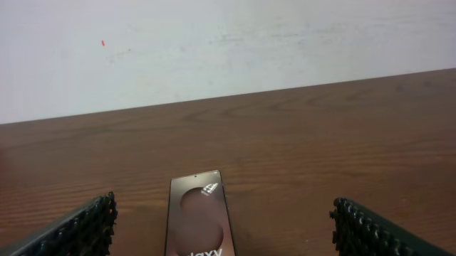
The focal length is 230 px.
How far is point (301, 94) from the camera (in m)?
0.603
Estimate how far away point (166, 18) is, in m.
0.514
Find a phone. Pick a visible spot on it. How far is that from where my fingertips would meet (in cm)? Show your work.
Where the fingertips would meet: pixel (227, 210), depth ~ 9.5 cm
Phone: pixel (198, 227), depth ~ 28.1 cm
Ahead = object depth - fingertip depth = 28.1 - 9.5 = 18.6 cm
Right of the fingertips ~ -3.8 cm
Down from the fingertips ~ 8.7 cm
Straight-line distance = sqrt(ahead**2 + right**2 + down**2) = sqrt(18.6**2 + (-3.8)**2 + 8.7**2) = 20.9 cm
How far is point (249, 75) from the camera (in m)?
0.608
